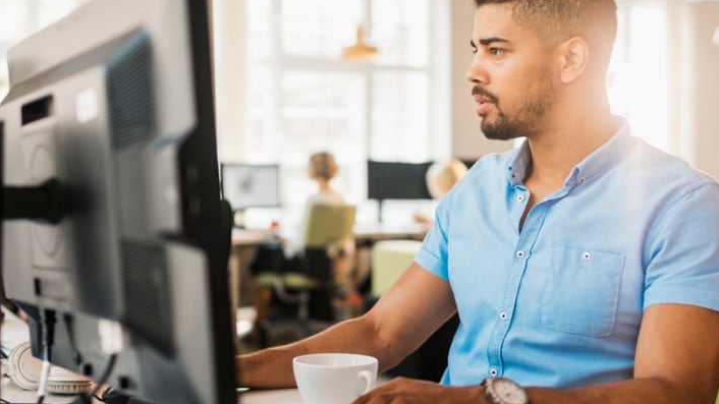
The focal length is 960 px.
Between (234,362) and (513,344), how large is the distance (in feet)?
2.79

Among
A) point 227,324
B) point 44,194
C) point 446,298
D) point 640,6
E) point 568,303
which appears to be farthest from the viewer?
point 640,6

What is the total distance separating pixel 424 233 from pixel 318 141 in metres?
1.78

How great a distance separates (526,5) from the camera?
5.14 feet

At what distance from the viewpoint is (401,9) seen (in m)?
8.49

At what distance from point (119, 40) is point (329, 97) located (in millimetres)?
7510

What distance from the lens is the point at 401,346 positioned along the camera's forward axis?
163cm

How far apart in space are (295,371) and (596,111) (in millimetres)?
727

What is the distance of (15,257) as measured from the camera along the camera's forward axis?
39.1 inches

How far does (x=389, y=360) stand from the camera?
162cm

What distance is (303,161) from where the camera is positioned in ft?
26.6

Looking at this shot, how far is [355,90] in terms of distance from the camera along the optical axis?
27.5 feet

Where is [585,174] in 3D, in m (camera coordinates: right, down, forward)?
(0.35, -0.04, 1.51)

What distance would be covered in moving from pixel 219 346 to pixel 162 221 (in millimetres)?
106

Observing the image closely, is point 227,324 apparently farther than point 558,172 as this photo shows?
No

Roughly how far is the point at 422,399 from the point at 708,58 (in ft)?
30.3

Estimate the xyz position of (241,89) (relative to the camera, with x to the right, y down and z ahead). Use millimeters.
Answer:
(-928, -892, 7561)

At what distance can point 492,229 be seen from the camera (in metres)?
1.59

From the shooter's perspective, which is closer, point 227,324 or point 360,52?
point 227,324

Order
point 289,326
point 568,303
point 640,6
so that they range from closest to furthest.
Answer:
point 568,303
point 289,326
point 640,6

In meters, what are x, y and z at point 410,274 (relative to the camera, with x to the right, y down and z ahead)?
(0.09, 0.13, 1.70)

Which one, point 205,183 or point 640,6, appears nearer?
point 205,183

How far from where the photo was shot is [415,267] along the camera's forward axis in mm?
1717
